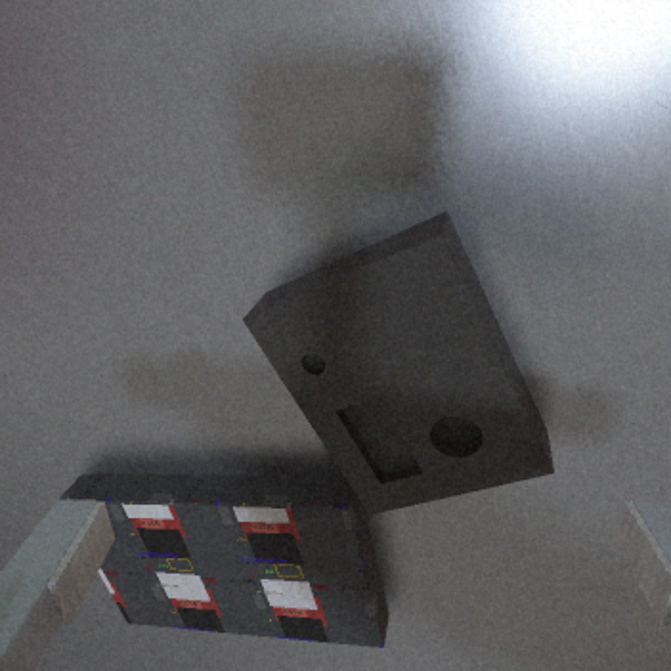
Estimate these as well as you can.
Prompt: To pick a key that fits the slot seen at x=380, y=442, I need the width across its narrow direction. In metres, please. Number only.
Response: 0.017

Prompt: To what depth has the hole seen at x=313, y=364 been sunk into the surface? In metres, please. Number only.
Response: 0.004

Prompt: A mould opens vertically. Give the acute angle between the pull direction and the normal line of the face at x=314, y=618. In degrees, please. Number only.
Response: 0

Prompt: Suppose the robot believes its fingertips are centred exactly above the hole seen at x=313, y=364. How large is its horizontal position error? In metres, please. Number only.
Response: 0.028

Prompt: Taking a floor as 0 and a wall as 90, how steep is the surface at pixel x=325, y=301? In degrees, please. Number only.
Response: 0

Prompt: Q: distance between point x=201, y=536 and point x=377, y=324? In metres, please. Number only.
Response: 0.138

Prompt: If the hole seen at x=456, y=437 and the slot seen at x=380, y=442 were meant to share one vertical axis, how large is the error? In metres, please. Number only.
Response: 0.026

